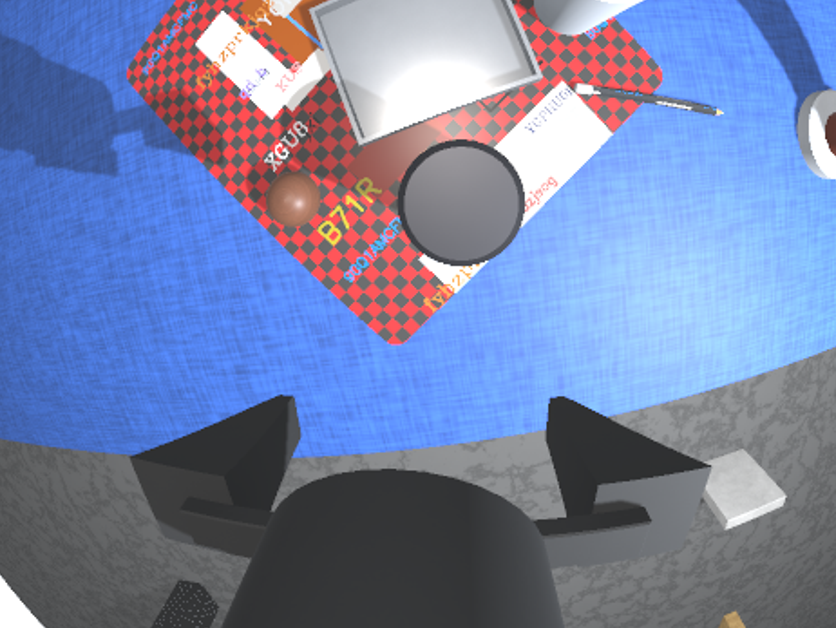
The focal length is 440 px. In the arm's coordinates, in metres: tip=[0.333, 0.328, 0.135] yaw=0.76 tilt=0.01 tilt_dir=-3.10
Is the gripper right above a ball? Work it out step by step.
Ball: pixel (294, 199)
Where the gripper would land: (441, 267)
Gap right in the image ≈ -0.103 m
Gap up in the image ≈ 0.059 m
Image right, in the arm's axes = (cos(yaw), sin(yaw)) = (cos(0.76), sin(0.76)) = (0.725, 0.689)
Image up, in the arm's axes = (-sin(yaw), cos(yaw)) = (-0.689, 0.725)
Move = gap right * image right + gap up * image up = -0.103 * (0.725, 0.689) + 0.059 * (-0.689, 0.725) = (-0.115, -0.028) m
New position = tip + move = (0.333, 0.328) + (-0.115, -0.028) = (0.218, 0.300) m
Length of the move = sqrt((-0.115)^2 + (-0.028)^2) = 0.118 m
Lined up (within 0.02 m)? 0.118 >= 0.02, so no
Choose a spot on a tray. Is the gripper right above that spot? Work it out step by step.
Tray: pixel (424, 44)
Where the gripper would land: (441, 267)
Gap right in the image ≈ -0.012 m
Gap up in the image ≈ 0.177 m
Image right, in the arm's axes = (cos(yaw), sin(yaw)) = (cos(0.76), sin(0.76)) = (0.725, 0.689)
Image up, in the arm's axes = (-sin(yaw), cos(yaw)) = (-0.689, 0.725)
Move = gap right * image right + gap up * image up = -0.012 * (0.725, 0.689) + 0.177 * (-0.689, 0.725) = (-0.131, 0.120) m
New position = tip + move = (0.333, 0.328) + (-0.131, 0.120) = (0.202, 0.448) m
Length of the move = sqrt((-0.131)^2 + 0.120^2) = 0.178 m
Lined up (within 0.02 m)? 0.178 >= 0.02, so no
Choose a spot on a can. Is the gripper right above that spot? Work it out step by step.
Can: pixel (460, 203)
Where the gripper would land: (441, 267)
Gap right in the image ≈ 0.014 m
Gap up in the image ≈ 0.060 m
Image right, in the arm's axes = (cos(yaw), sin(yaw)) = (cos(0.76), sin(0.76)) = (0.725, 0.689)
Image up, in the arm's axes = (-sin(yaw), cos(yaw)) = (-0.689, 0.725)
Move = gap right * image right + gap up * image up = 0.014 * (0.725, 0.689) + 0.060 * (-0.689, 0.725) = (-0.031, 0.053) m
New position = tip + move = (0.333, 0.328) + (-0.031, 0.053) = (0.302, 0.381) m
Length of the move = sqrt((-0.031)^2 + 0.053^2) = 0.061 m
Lined up (within 0.02 m)? 0.061 >= 0.02, so no
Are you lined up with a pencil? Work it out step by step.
Pencil: pixel (645, 98)
Where the gripper would land: (441, 267)
Gap right in the image ≈ 0.165 m
Gap up in the image ≈ 0.140 m
Image right, in the arm's axes = (cos(yaw), sin(yaw)) = (cos(0.76), sin(0.76)) = (0.725, 0.689)
Image up, in the arm's axes = (-sin(yaw), cos(yaw)) = (-0.689, 0.725)
Move = gap right * image right + gap up * image up = 0.165 * (0.725, 0.689) + 0.140 * (-0.689, 0.725) = (0.023, 0.215) m
New position = tip + move = (0.333, 0.328) + (0.023, 0.215) = (0.356, 0.543) m
Length of the move = sqrt(0.023^2 + 0.215^2) = 0.216 m
Lined up (within 0.02 m)? 0.216 >= 0.02, so no
